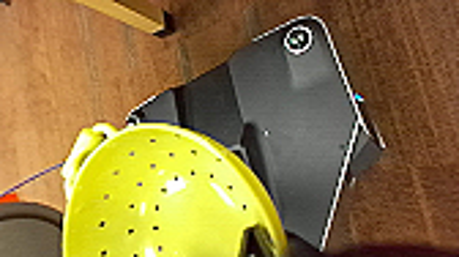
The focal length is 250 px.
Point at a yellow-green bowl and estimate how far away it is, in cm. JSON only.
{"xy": [165, 198], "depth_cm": 17.5}
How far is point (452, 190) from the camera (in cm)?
60.5
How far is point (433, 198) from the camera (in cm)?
62.4
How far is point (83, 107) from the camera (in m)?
1.373
